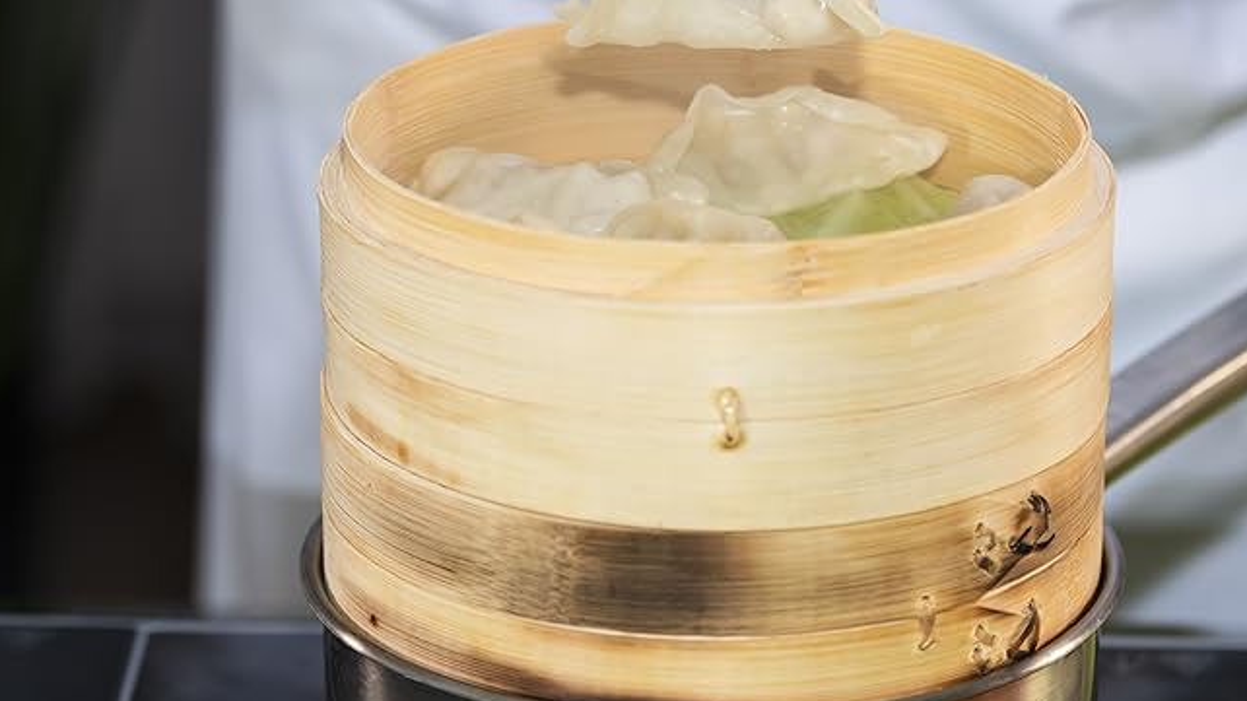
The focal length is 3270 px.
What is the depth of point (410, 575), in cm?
70.3
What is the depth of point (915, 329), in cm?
67.0
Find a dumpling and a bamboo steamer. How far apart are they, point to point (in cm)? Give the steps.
Dumpling: at (725, 6), depth ≈ 79.0 cm
Bamboo steamer: at (709, 393), depth ≈ 66.3 cm
Difference in the image plane ≈ 8.5 cm
Depth difference = 79.0 - 66.3 = 12.7 cm
Total distance = sqrt(difference in the image plane^2 + depth difference^2) = sqrt(8.5^2 + 12.7^2) = 15.3 cm
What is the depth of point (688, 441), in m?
0.666
